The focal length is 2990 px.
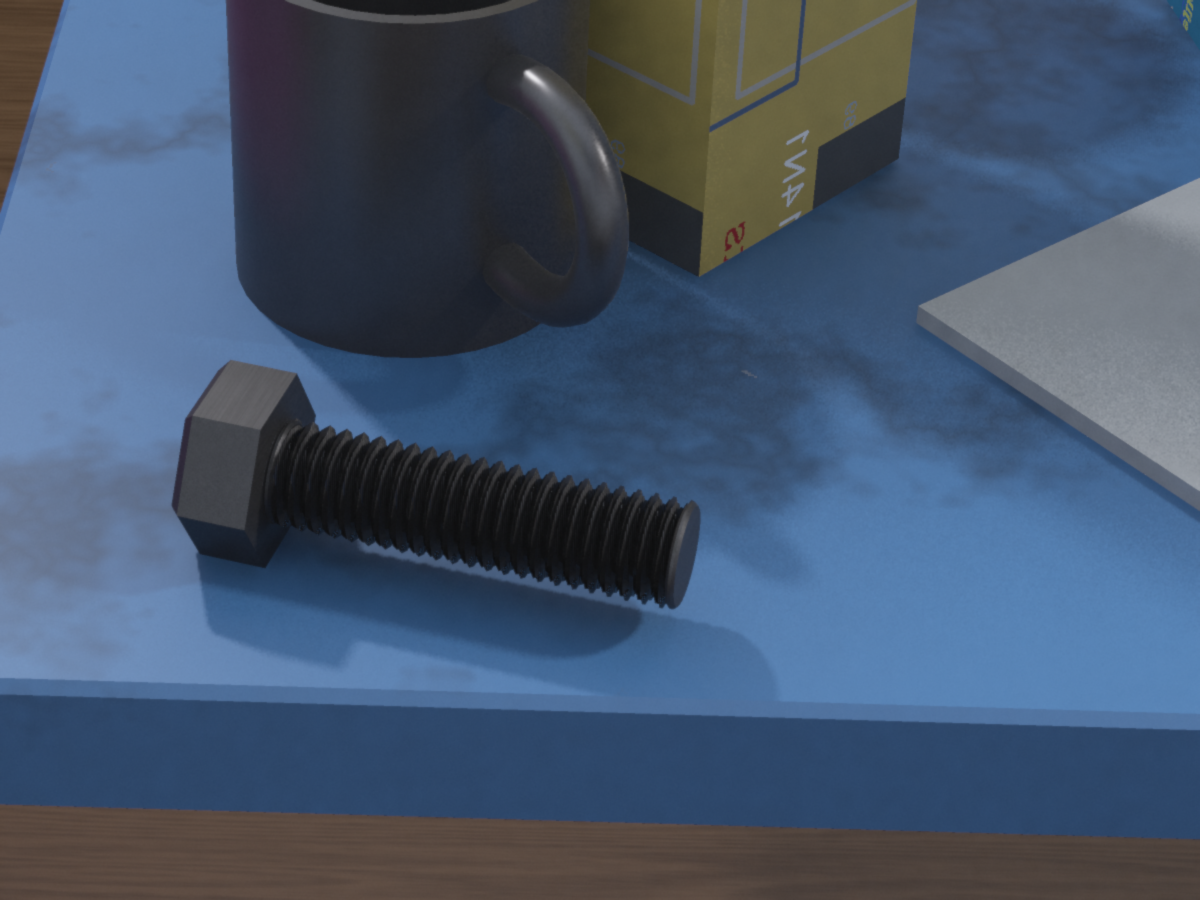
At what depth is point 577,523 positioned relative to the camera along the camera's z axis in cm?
52.0

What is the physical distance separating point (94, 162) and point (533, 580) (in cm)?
16.9

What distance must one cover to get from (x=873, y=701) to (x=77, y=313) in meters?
0.19

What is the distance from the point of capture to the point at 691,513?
51.8cm

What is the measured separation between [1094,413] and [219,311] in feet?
0.58

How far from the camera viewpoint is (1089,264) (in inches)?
24.54

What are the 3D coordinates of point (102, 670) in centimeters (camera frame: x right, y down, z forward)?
(-8.6, 3.8, 51.6)

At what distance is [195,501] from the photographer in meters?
0.53

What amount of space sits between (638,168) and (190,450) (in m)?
0.14

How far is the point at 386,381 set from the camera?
0.59 m

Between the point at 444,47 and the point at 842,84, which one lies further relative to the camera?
the point at 842,84

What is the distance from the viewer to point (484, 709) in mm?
515

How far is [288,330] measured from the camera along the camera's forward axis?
60.0 cm

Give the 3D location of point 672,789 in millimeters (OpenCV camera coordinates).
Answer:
(13, 60, 526)

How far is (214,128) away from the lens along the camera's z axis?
2.170 ft

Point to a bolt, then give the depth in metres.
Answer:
(410, 498), 0.524 metres

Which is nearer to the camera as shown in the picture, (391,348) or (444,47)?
(444,47)

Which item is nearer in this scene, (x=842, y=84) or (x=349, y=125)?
(x=349, y=125)
